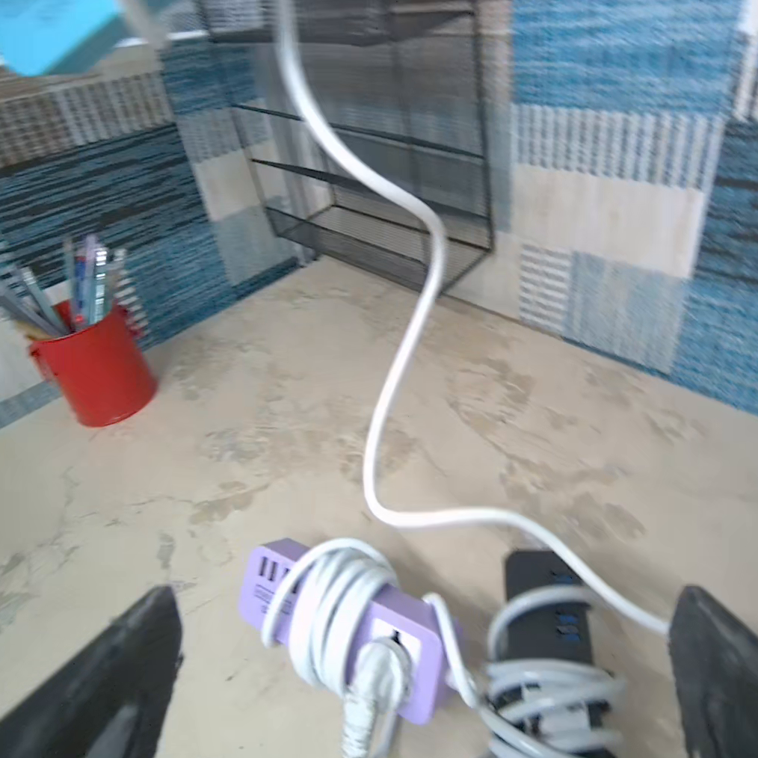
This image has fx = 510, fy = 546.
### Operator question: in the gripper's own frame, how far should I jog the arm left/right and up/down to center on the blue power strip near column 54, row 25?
Shift 0.132 meters to the left and 0.100 meters up.

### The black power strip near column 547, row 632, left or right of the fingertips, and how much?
Estimate: 0.071 meters to the right.

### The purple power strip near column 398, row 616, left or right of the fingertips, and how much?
Estimate: 0.020 meters to the left.

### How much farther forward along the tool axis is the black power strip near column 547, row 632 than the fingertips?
0.135 meters from the fingertips.

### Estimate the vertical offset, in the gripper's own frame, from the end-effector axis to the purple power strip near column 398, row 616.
The gripper should go 0.194 meters down.

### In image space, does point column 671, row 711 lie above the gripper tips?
No.

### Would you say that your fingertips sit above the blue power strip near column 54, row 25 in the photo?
No.

